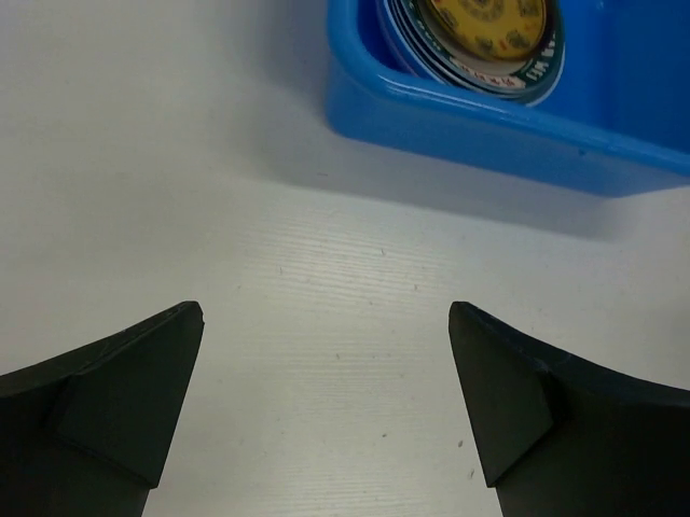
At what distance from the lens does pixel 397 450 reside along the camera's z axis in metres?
0.332

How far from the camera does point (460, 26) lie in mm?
363

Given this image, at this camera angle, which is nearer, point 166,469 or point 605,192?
point 166,469

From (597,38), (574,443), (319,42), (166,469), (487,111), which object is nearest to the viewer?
(574,443)

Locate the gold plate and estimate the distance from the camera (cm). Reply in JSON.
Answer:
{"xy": [485, 22], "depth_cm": 37.6}

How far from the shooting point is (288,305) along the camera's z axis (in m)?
0.322

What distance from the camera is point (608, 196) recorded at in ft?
1.432

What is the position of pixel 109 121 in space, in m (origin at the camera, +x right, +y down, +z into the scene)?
(-0.171, -0.103, 0.299)

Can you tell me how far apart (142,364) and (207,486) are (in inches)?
8.90

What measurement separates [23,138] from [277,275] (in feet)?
0.637

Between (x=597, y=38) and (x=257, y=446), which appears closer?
(x=257, y=446)

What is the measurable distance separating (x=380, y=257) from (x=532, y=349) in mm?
256

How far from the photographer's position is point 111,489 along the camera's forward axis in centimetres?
9.0

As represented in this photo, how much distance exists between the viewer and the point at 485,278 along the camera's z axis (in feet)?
1.251

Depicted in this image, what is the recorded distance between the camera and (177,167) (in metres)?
0.308

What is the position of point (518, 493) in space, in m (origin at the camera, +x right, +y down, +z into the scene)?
(0.039, 0.052, 0.094)

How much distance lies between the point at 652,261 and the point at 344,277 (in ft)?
1.155

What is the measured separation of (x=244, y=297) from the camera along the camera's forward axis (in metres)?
0.312
